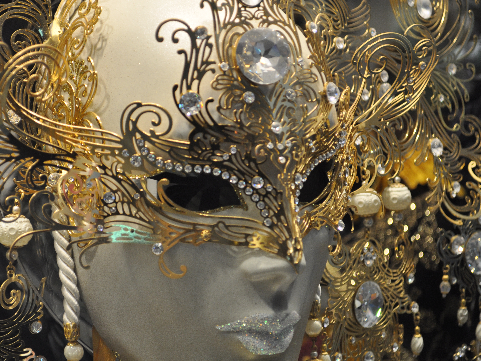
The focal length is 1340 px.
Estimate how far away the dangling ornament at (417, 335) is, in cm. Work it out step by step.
Opposite edges: (416, 302), (416, 356)
Actual size ≈ 3.3 cm
Size in pixels = 356 - 302 = 54 px
Distance = focal length × actual size / size in pixels = 1340 × 3.3 / 54 = 81.9 cm
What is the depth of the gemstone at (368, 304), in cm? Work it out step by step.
Opposite edges: (369, 280), (368, 327)
Actual size ≈ 3.0 cm
Size in pixels = √((369 - 368)² + (327 - 280)²) = 47 px
Distance = focal length × actual size / size in pixels = 1340 × 3.0 / 47 = 85.5 cm
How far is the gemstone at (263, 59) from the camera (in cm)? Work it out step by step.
Opposite edges: (263, 27), (263, 84)
Actual size ≈ 2.8 cm
Size in pixels = 84 - 27 = 57 px
Distance = focal length × actual size / size in pixels = 1340 × 2.8 / 57 = 65.8 cm
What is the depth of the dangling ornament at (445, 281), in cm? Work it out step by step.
Opposite edges: (445, 265), (445, 297)
Actual size ≈ 2.2 cm
Size in pixels = 297 - 265 = 32 px
Distance = focal length × actual size / size in pixels = 1340 × 2.2 / 32 = 92.1 cm
